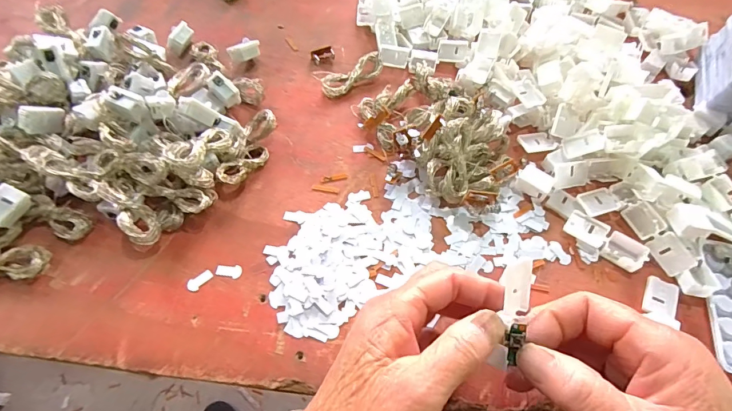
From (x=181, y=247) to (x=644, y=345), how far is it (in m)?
0.281

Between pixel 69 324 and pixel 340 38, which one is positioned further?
pixel 340 38

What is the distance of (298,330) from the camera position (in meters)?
0.258

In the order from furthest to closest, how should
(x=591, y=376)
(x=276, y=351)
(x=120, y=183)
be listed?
1. (x=120, y=183)
2. (x=276, y=351)
3. (x=591, y=376)

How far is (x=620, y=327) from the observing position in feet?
0.602

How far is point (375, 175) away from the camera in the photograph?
0.325m

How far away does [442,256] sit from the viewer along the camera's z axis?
0.290 m

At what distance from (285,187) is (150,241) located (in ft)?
0.341

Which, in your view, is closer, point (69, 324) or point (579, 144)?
point (69, 324)

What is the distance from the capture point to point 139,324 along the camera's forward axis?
25.7 cm

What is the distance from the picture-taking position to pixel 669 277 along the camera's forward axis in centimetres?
28.4

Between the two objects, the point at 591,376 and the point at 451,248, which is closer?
the point at 591,376

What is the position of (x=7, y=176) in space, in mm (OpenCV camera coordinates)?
(-262, -21, 287)

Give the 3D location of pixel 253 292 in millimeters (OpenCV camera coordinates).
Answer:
(-77, 59, 271)

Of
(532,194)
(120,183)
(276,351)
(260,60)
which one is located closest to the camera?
(276,351)

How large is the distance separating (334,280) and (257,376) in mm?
76

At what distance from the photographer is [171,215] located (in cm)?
29.3

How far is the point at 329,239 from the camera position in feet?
0.951

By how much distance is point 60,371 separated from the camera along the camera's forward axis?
73.9 centimetres

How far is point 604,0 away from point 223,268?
0.460 m

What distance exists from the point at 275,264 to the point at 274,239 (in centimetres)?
2.0

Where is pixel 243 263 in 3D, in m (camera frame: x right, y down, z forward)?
(-0.087, 0.042, 0.283)

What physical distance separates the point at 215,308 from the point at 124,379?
25.48 inches
